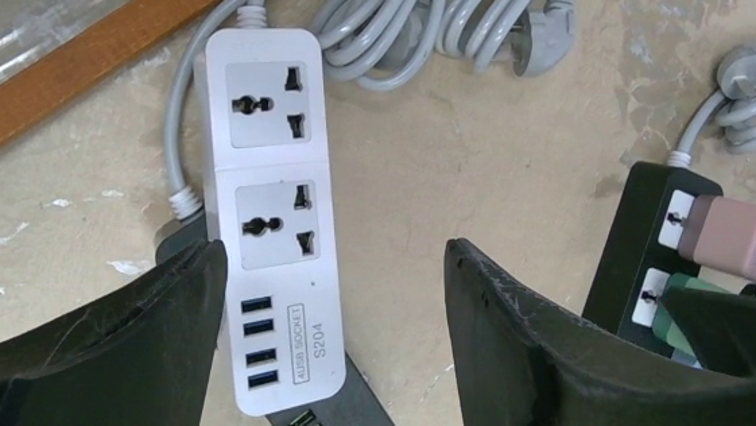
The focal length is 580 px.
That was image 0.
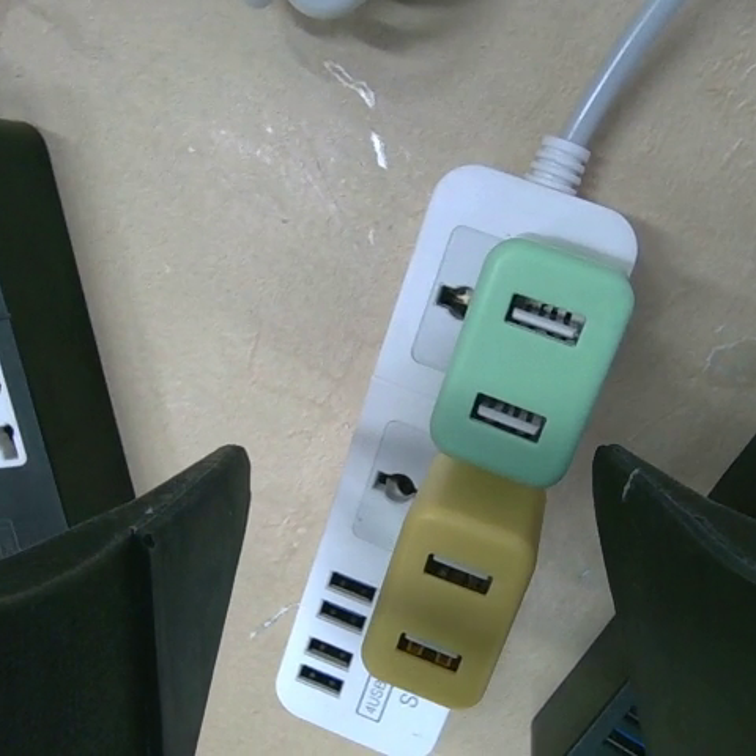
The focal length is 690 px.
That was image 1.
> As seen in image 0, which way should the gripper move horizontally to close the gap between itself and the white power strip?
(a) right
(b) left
b
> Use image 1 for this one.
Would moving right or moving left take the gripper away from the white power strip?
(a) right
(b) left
b
